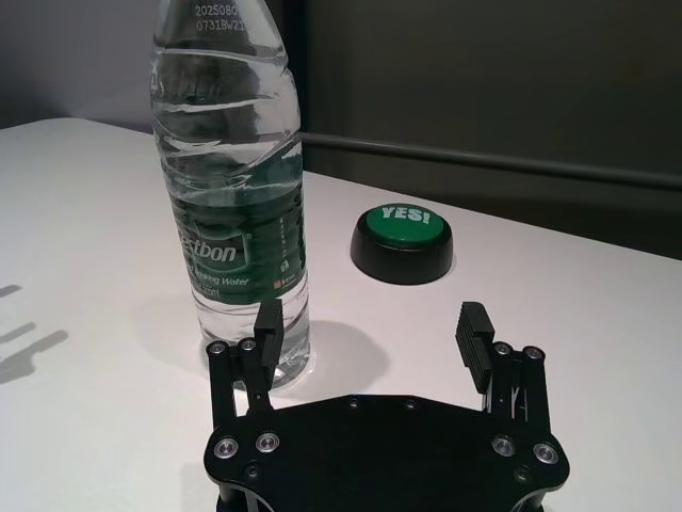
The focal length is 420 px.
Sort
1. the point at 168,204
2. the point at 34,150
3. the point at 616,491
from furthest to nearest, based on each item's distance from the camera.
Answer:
the point at 34,150 → the point at 168,204 → the point at 616,491

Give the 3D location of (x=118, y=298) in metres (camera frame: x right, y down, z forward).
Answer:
(-0.164, 0.029, 0.308)

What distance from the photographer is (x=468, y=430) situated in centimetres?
10.6

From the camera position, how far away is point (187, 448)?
210 millimetres

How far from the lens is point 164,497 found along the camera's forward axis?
0.619 ft

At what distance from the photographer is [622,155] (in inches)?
27.05

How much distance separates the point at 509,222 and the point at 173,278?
30.9 centimetres

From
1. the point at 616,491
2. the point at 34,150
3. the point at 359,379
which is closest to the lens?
the point at 616,491

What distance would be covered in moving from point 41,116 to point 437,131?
28.71 inches

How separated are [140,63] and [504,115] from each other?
0.608 m

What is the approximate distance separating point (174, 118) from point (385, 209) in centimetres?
22.5

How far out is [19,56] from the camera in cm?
70.9

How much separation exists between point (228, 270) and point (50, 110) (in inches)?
30.84

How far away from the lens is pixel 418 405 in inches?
4.44

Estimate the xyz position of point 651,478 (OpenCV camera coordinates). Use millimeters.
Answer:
(145, 103, 195)

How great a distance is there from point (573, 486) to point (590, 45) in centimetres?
67.4

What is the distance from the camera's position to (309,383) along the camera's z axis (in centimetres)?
24.4

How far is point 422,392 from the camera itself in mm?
237

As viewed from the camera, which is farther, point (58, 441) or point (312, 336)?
point (312, 336)

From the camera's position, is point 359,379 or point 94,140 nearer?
point 359,379

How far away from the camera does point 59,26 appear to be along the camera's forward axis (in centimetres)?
66.1

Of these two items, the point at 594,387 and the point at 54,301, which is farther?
the point at 54,301

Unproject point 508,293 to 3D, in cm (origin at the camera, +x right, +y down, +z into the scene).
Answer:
(12.5, 2.6, 31.2)
